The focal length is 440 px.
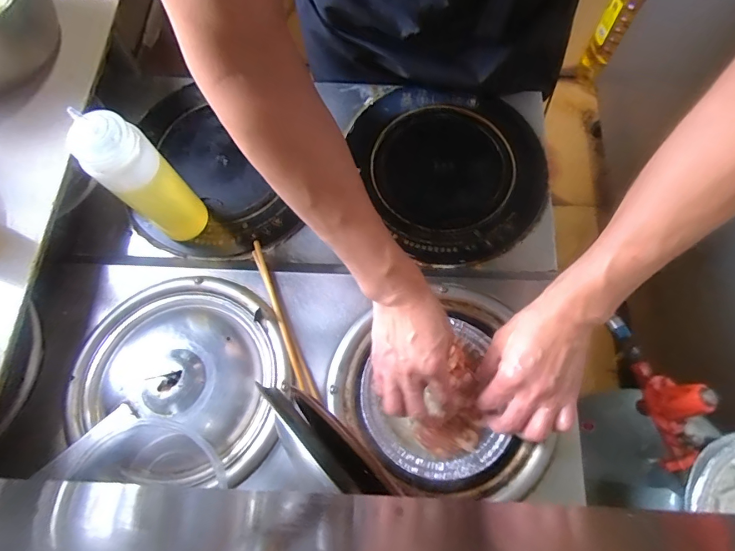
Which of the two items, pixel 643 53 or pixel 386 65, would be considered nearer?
pixel 386 65

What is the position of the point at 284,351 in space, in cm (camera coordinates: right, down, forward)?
(-9.6, 8.8, 51.5)

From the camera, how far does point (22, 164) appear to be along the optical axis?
0.572 m

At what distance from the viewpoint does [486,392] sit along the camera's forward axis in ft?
1.493

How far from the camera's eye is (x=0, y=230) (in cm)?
54.4

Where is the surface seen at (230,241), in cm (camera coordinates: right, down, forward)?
(-18.2, -4.4, 59.3)

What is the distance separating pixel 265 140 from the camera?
33.7cm

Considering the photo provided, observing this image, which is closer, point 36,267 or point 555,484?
point 555,484

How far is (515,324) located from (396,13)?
1.298ft

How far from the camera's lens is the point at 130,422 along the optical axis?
48.1 centimetres

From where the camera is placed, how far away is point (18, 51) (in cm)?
55.2

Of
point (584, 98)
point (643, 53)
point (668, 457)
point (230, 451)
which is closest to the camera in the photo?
point (230, 451)

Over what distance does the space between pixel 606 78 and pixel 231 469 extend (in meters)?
1.424

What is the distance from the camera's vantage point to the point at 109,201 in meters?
0.635

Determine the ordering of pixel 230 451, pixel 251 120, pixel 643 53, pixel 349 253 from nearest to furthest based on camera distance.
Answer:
pixel 251 120 → pixel 349 253 → pixel 230 451 → pixel 643 53

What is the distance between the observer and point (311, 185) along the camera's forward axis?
1.208 feet

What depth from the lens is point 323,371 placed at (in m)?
0.508

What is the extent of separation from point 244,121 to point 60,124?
0.416 m

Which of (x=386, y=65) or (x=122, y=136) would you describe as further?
(x=386, y=65)

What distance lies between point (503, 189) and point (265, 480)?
18.35 inches

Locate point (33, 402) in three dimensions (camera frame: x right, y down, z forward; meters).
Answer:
(-0.391, 0.149, 0.528)

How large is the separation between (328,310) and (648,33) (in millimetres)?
1304

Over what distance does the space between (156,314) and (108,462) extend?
0.169 meters
